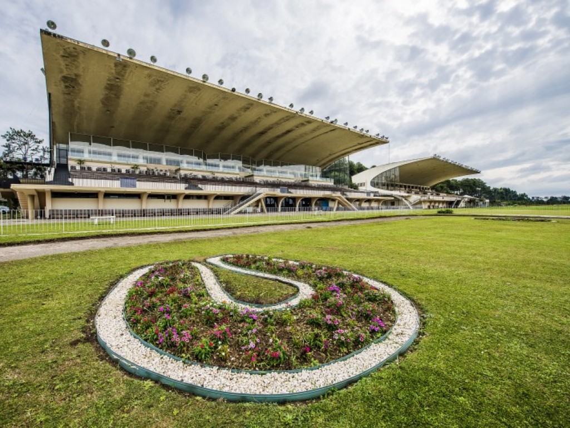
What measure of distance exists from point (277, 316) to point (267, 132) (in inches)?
2073

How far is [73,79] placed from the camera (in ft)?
106

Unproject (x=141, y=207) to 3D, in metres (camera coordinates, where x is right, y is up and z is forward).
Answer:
(-19.60, 0.95, 34.88)

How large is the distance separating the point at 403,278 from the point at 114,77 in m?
40.8

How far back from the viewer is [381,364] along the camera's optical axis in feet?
12.5

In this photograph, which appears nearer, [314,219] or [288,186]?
[314,219]

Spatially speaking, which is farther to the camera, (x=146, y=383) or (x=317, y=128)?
(x=317, y=128)

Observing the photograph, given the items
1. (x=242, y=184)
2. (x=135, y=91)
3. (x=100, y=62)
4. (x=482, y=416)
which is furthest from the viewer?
(x=242, y=184)

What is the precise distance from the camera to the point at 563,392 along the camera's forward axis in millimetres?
3162

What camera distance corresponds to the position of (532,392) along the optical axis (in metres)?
3.13

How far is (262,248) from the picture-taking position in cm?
1332

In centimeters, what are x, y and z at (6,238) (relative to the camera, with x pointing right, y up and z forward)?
(-1534, -133, 1410)

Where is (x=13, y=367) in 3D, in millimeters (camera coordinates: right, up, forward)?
(-3854, -2178, 3637)

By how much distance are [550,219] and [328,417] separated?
40638 millimetres

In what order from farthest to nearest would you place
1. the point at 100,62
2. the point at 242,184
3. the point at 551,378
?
the point at 242,184, the point at 100,62, the point at 551,378

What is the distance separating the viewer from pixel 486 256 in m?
10.9

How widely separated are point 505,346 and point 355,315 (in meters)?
2.39

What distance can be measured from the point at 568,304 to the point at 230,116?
4769 cm

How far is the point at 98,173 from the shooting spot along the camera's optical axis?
36.3 m

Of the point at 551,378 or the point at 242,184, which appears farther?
the point at 242,184

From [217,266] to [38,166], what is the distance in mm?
79340

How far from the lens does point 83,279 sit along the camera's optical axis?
772cm

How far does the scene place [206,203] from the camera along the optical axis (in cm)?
4019
